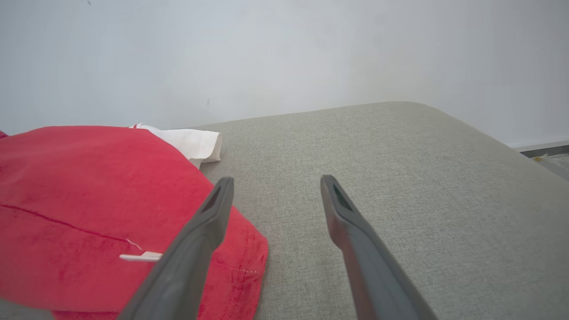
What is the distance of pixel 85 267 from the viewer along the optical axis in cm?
15.1

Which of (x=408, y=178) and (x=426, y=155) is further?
(x=426, y=155)

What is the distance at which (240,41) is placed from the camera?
496 millimetres

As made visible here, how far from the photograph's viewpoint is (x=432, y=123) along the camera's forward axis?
0.347 meters

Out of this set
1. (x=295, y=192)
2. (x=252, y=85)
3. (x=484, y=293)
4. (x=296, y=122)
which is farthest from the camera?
(x=252, y=85)

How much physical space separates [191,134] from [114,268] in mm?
164

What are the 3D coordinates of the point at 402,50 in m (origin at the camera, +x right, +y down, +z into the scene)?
(0.289, -0.316, 0.530)

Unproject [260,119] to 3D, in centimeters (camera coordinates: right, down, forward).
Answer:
(-4.9, -11.3, 42.1)

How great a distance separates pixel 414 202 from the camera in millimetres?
205

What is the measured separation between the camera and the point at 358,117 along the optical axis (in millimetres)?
381

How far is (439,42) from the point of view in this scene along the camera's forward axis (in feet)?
1.708

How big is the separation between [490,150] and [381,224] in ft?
0.706

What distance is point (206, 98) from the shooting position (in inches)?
22.01

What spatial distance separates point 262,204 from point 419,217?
0.476 ft

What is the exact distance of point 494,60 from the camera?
547mm

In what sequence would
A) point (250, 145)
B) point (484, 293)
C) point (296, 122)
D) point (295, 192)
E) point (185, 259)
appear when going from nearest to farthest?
point (185, 259) < point (484, 293) < point (295, 192) < point (250, 145) < point (296, 122)

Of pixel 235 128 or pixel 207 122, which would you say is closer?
pixel 235 128

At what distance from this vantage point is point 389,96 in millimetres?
590

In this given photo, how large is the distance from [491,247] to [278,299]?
17.0 cm

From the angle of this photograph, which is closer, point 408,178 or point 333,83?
point 408,178

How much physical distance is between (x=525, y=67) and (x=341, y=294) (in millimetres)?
845

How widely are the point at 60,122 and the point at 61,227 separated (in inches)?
23.86

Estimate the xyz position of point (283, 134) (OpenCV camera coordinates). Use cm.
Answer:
(-0.3, -6.7, 33.7)
